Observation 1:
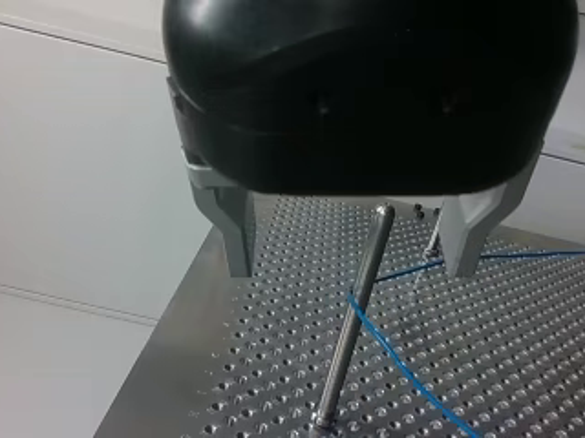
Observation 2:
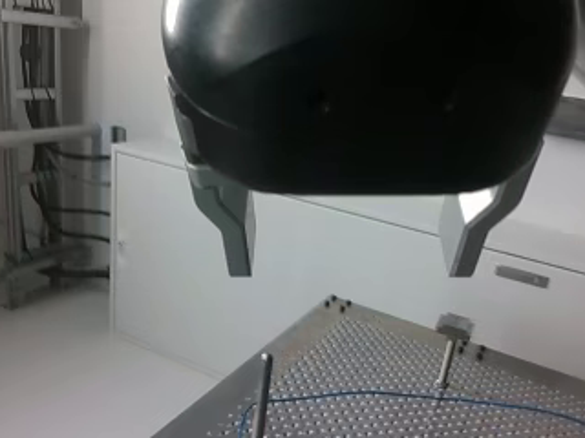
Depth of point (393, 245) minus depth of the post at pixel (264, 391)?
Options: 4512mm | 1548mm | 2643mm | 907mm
907mm
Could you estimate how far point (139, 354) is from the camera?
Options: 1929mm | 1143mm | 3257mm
1929mm
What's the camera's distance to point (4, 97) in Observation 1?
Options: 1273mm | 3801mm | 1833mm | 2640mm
1273mm
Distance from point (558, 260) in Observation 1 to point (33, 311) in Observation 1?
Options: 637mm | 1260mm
1260mm
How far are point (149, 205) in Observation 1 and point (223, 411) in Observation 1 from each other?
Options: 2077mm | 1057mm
1057mm
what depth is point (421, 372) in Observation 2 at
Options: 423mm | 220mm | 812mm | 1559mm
812mm
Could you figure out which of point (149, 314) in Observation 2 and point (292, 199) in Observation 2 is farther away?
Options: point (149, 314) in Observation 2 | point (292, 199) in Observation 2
point (149, 314) in Observation 2
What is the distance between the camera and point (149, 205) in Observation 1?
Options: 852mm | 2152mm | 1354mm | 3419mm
1354mm
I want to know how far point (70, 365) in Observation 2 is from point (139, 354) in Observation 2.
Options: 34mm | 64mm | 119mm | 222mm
222mm
